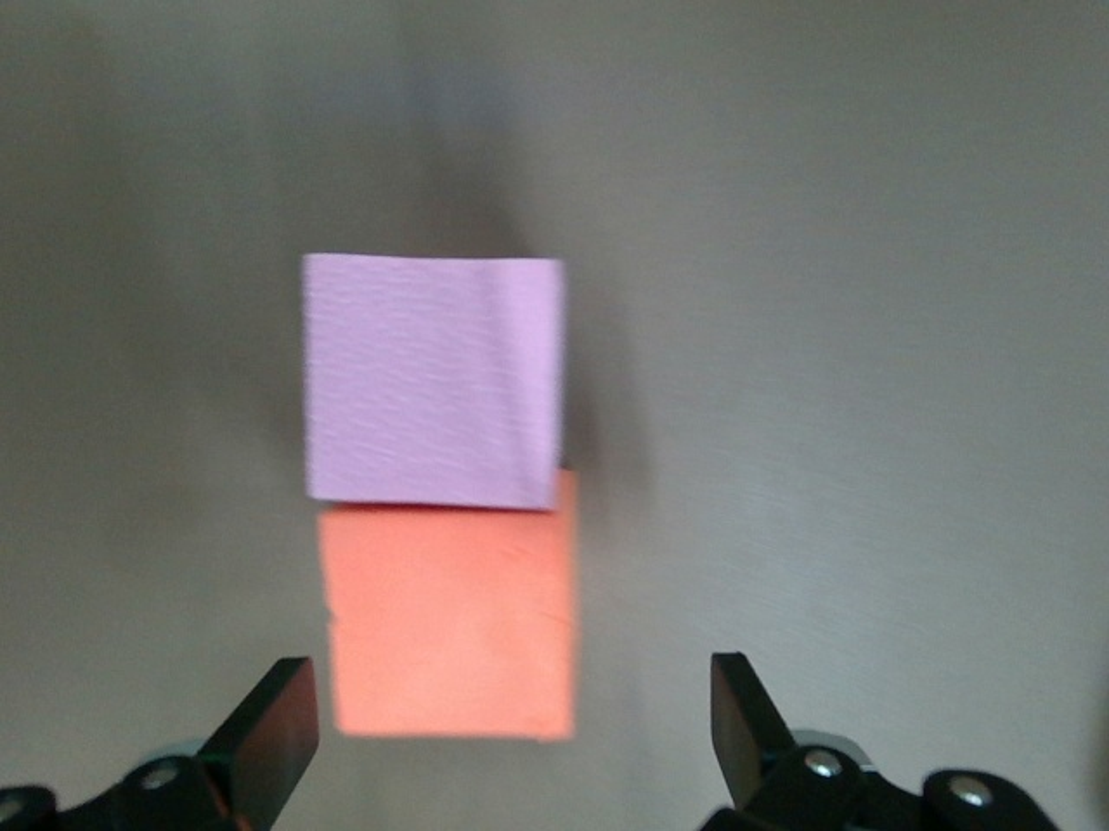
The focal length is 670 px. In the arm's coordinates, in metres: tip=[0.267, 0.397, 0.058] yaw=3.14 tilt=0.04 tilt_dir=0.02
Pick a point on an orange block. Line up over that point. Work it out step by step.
Orange block: pixel (453, 601)
Spot straight below the gripper: (516, 648)
Error right in the picture ≈ -0.016 m
Error up in the picture ≈ 0.012 m
Picture right, in the arm's axes = (cos(yaw), sin(yaw)) = (cos(3.14), sin(3.14)) = (-1.000, 0.002)
Picture up, in the arm's axes = (-sin(yaw), cos(yaw)) = (-0.002, -1.000)
Move = error right × picture right + error up × picture up = -0.016 × (-1.000, 0.002) + 0.012 × (-0.002, -1.000) = (0.016, -0.012) m
Goal = tip + move = (0.267, 0.397) + (0.016, -0.012) = (0.283, 0.385) m
Length of the move = √(0.016² + (-0.012)²) = 0.02000 m
Lined up already (within 0.02 m)? 0.02000 ≥ 0.02, so no
